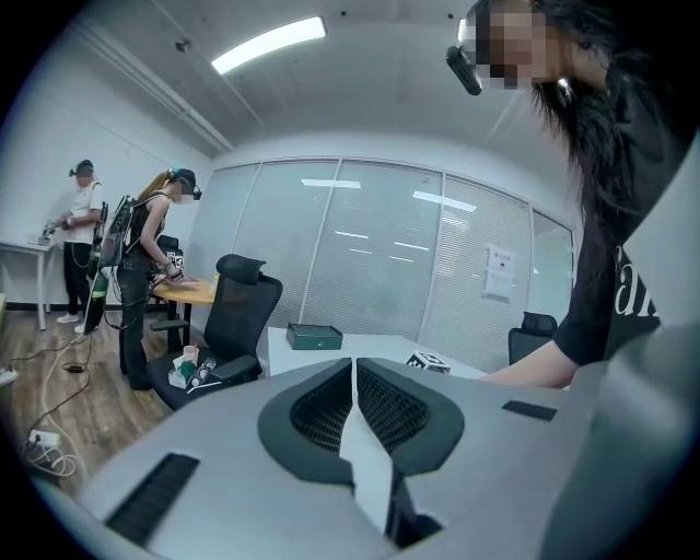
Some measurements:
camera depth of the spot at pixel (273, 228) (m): 1.58
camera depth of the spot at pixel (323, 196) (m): 1.52
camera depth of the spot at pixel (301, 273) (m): 1.49
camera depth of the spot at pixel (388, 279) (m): 1.37
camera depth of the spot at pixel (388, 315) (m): 1.35
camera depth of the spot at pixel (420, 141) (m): 1.41
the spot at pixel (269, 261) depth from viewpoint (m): 1.56
